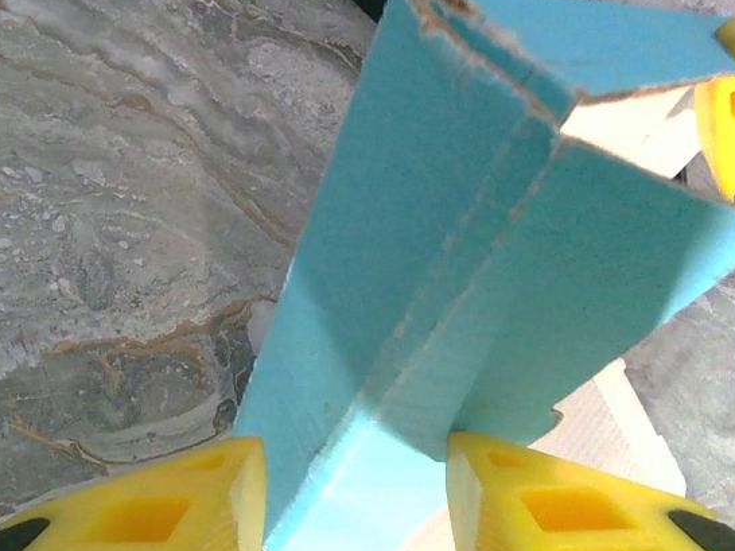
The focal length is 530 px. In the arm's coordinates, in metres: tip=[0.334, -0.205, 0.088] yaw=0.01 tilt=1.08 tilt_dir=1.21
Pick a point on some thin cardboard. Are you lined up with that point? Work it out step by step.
Thin cardboard: at (483, 256)
Where the gripper would land if lowered vertically: (353, 463)
Error right in the image ≈ -0.010 m (as if seen from straight overhead; perspective puts the point's pixel right of the landing spot)
Error up in the image ≈ 0.017 m
Image right, in the arm's axes = (cos(yaw), sin(yaw)) = (cos(0.01), sin(0.01)) = (1.000, 0.010)
Image up, in the arm's axes = (-sin(yaw), cos(yaw)) = (-0.010, 1.000)
Move = error right × image right + error up × image up = -0.010 × (1.000, 0.010) + 0.017 × (-0.010, 1.000) = (-0.010, 0.017) m
New position = tip + move = (0.334, -0.205) + (-0.010, 0.017) = (0.324, -0.188) m
Length of the move = √((-0.010)² + 0.017²) = 0.01972 m
Lined up (within 0.02 m)? 0.01972 < 0.02, so yes
